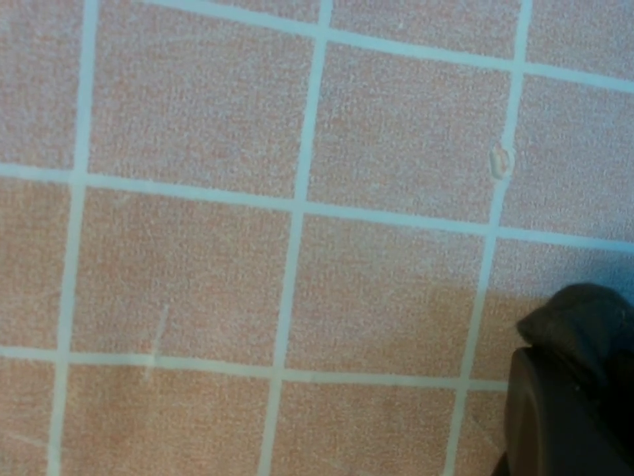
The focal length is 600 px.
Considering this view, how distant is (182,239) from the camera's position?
13.5cm

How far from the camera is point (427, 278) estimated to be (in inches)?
5.67

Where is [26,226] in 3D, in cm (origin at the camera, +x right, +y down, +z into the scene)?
(-6.1, -0.2, 13.1)

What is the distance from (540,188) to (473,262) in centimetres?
2.5

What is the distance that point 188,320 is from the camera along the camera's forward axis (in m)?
0.14

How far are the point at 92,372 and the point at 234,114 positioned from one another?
0.07 m

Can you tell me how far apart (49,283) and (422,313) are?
0.278 ft

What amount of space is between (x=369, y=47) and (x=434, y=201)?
0.127 ft

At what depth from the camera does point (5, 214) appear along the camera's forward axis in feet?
0.43

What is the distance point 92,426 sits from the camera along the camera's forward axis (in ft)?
0.45

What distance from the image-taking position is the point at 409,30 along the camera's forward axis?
0.448ft

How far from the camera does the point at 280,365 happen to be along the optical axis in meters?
0.14

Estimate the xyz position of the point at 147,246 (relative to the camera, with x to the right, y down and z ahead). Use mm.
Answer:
(-37, 2, 134)

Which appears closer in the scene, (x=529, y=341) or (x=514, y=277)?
(x=529, y=341)

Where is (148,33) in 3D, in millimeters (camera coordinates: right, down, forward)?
(-35, -43, 129)

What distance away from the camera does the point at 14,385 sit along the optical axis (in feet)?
0.44

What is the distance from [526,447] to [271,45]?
97 millimetres

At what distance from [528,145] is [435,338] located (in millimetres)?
52

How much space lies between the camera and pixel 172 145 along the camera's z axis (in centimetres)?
13.3
